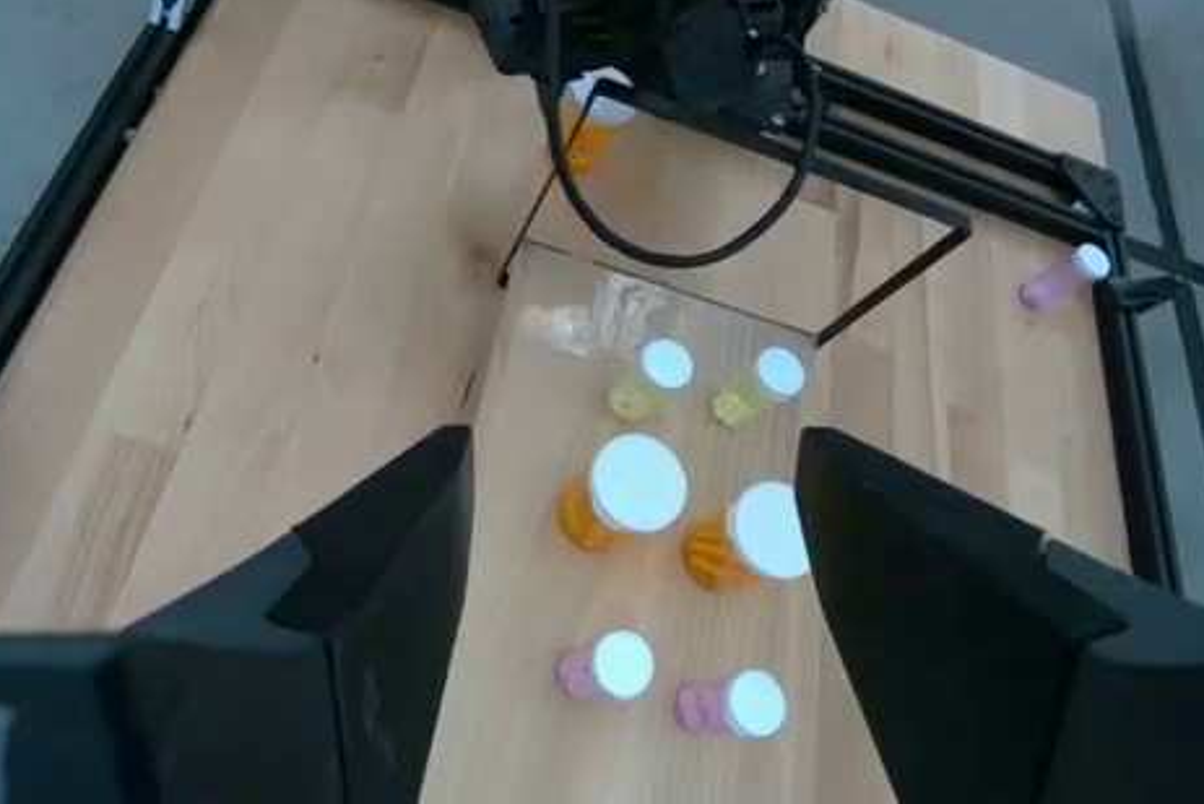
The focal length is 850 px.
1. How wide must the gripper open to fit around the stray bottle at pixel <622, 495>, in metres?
From the image, the width of the stray bottle at pixel <622, 495> is estimated at 0.040 m.
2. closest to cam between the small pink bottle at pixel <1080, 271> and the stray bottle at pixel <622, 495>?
Between the stray bottle at pixel <622, 495> and the small pink bottle at pixel <1080, 271>, the nearer to the camera turns out to be the stray bottle.
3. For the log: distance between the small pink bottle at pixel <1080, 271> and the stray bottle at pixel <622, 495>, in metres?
Straight-line distance, the small pink bottle at pixel <1080, 271> to the stray bottle at pixel <622, 495>: 0.452 m.
